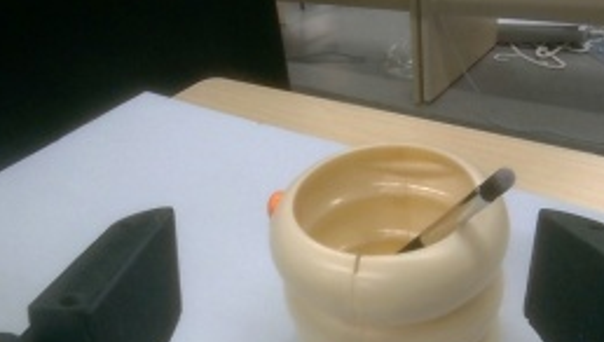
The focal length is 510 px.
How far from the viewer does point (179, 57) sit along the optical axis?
147.3cm

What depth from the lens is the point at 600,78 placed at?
5.866 ft

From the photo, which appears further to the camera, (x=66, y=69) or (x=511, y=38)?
(x=511, y=38)

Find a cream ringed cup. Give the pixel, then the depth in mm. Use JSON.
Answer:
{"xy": [387, 275], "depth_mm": 185}

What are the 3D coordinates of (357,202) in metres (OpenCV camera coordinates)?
(0.029, 0.017, 0.270)

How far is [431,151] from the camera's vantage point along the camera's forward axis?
0.796 feet

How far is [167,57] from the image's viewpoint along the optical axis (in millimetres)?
1448

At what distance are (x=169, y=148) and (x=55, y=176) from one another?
11.1 centimetres

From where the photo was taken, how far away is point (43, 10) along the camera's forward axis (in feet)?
3.870

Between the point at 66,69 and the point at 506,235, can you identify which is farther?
the point at 66,69

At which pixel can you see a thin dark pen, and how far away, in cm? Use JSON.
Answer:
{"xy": [457, 211], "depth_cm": 19.3}

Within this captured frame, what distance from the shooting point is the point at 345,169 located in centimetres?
25.6

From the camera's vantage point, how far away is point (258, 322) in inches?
11.86

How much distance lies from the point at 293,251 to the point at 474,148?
0.950 ft

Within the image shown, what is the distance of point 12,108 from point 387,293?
1.216 metres

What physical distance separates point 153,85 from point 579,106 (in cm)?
133.8

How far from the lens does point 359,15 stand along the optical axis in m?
2.629

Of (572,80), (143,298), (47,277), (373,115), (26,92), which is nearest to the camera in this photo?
(143,298)

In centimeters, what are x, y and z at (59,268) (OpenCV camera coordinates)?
(-18.0, 7.2, 37.4)
